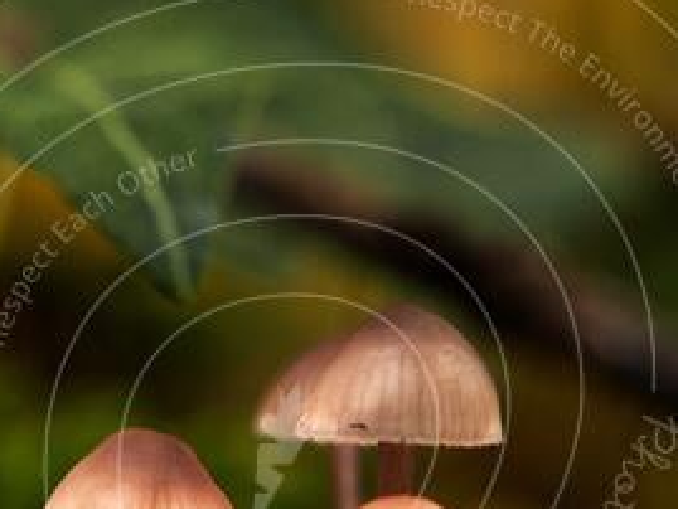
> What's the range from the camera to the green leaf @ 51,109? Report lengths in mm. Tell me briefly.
The camera sees the green leaf @ 51,109 at a depth of 230 millimeters.
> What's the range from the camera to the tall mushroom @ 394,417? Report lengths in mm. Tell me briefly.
The camera sees the tall mushroom @ 394,417 at a depth of 194 millimeters.
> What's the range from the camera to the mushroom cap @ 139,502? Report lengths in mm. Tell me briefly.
The camera sees the mushroom cap @ 139,502 at a depth of 197 millimeters.
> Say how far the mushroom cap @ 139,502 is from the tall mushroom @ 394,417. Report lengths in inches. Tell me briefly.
As the crow flies, the mushroom cap @ 139,502 to the tall mushroom @ 394,417 is 1.0 inches.
